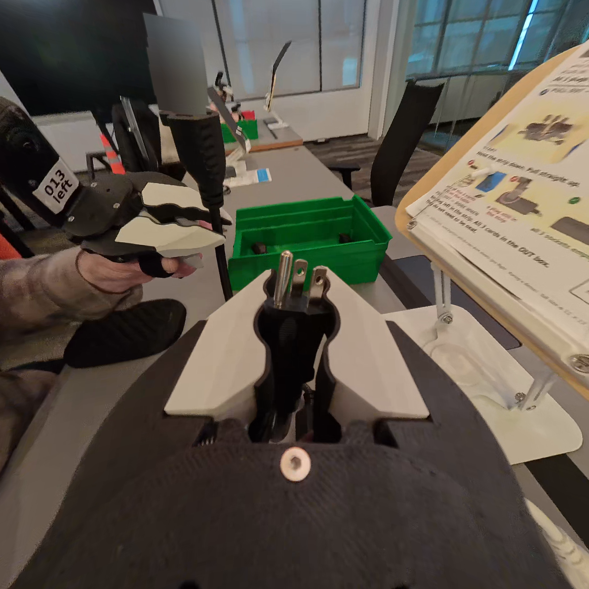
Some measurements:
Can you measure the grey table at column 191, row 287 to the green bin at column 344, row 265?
0.322m
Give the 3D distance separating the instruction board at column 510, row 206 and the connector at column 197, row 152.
0.275m
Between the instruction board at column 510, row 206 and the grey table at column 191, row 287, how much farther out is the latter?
0.296m
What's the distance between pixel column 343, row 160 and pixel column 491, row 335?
3.986m
